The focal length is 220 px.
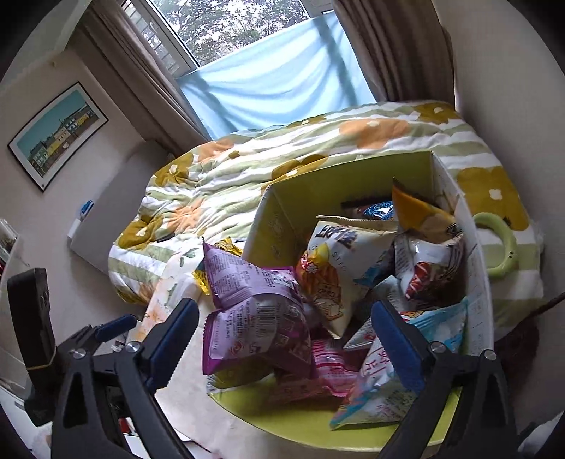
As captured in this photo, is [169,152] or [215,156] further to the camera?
[169,152]

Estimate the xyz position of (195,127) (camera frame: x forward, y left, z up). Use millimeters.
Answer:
(1335, 649, 834)

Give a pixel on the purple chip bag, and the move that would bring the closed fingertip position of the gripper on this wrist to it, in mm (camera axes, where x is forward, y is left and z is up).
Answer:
[254, 318], offset (25, 23, -22)

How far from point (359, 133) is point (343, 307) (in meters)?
0.785

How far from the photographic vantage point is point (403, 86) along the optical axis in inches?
33.57

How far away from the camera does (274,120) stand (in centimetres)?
137.9

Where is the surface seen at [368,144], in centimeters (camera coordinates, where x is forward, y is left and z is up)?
(73.4, -33.0, 37.4)

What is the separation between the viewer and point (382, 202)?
25.3 cm

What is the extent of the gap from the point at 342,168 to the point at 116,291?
4.257ft

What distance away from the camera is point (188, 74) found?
1.096 m

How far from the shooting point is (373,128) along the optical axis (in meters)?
0.726

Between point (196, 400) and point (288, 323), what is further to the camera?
point (196, 400)

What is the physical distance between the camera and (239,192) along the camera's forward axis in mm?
938

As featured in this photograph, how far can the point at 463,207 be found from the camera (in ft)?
0.512

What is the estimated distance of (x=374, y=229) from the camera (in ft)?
0.607

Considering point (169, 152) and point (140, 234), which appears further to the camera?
point (169, 152)

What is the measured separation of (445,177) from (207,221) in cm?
91.0

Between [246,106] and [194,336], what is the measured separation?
150.5 cm
